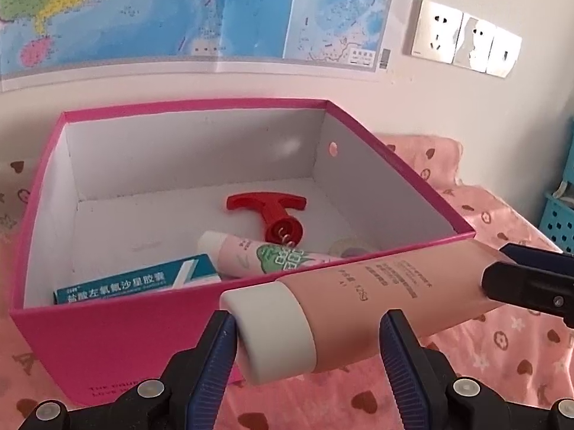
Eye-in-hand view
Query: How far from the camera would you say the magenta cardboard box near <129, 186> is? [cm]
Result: 35.9 centimeters
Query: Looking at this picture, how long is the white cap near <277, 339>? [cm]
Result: 3.5 centimeters
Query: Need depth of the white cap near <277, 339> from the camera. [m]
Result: 0.118 meters
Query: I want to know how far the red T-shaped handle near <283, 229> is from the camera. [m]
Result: 0.336 meters
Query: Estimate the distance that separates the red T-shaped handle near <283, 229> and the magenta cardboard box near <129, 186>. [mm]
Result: 179 millimeters
